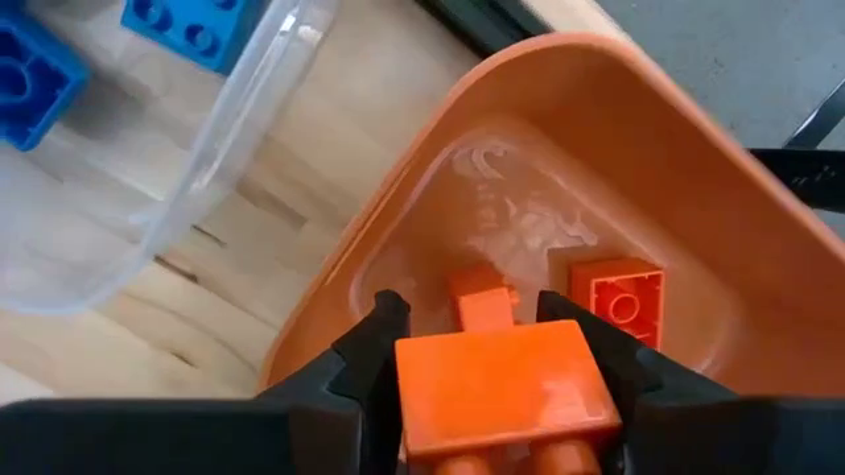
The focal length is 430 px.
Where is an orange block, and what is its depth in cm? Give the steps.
Location: (503, 387)
Endpoints: (402, 401), (601, 379)
Size in pixels = sqrt((601 - 402)**2 + (401 - 379)**2) = 200 px
True size ~ 3.2 cm
Distance = focal length * true size / size in pixels = 430 * 3.2 / 200 = 6.9 cm
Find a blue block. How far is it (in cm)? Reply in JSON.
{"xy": [203, 28], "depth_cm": 14.4}
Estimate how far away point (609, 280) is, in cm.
18.0
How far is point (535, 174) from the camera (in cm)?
18.4
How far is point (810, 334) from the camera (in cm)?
17.2
